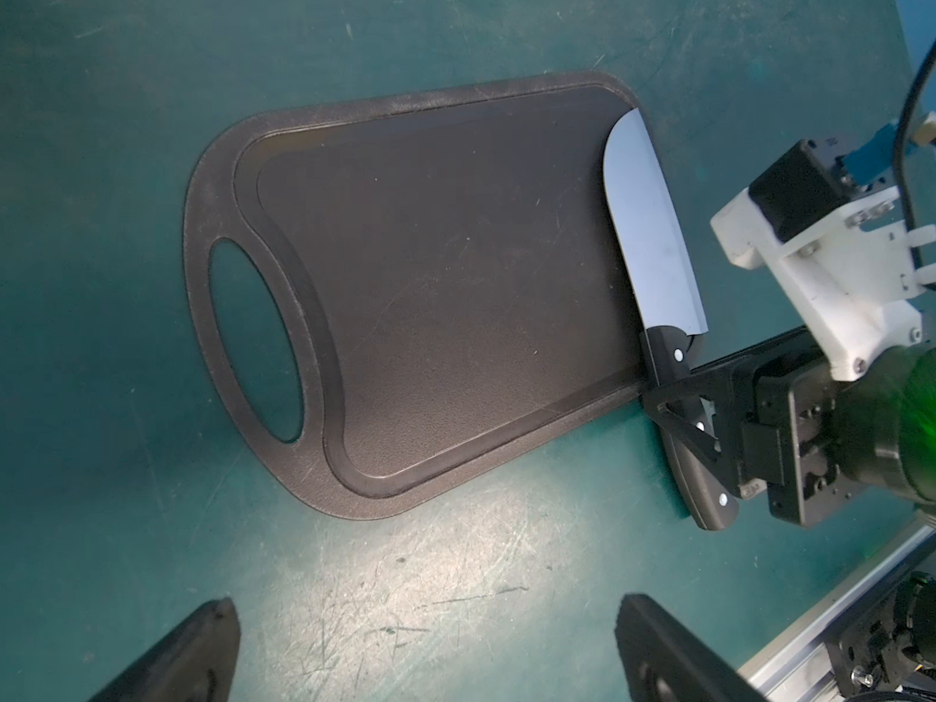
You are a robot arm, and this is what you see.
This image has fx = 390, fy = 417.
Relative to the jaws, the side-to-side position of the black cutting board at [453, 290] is 0.013m right.
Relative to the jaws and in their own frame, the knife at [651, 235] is 0.147m right, 0.044m up and 0.209m forward.
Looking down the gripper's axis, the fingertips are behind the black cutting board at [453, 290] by 0.156m.
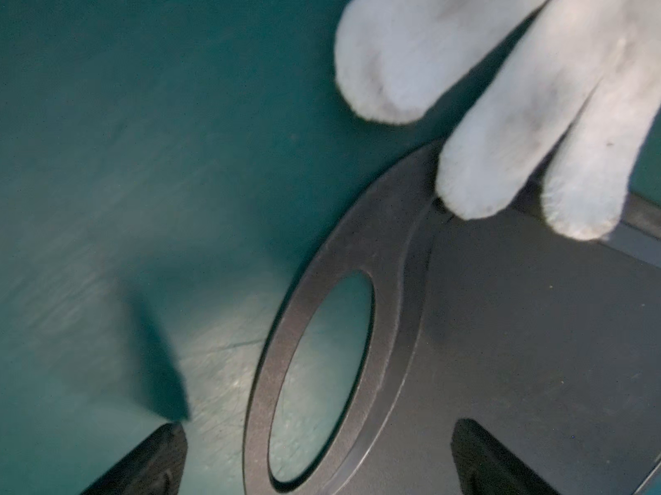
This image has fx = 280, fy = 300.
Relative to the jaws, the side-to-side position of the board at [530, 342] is 0.093m right.
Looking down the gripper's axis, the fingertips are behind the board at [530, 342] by 0.032m.
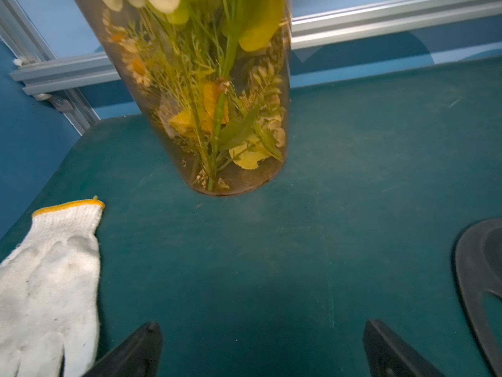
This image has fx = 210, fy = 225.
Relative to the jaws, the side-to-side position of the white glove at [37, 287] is 0.185m left.
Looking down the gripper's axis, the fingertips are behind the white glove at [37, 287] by 0.060m.
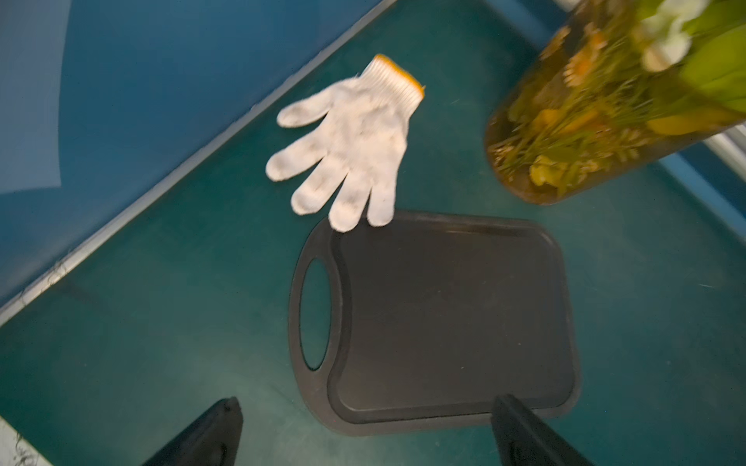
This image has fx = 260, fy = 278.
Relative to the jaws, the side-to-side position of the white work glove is 0.019m left.
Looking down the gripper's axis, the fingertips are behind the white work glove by 0.231m.
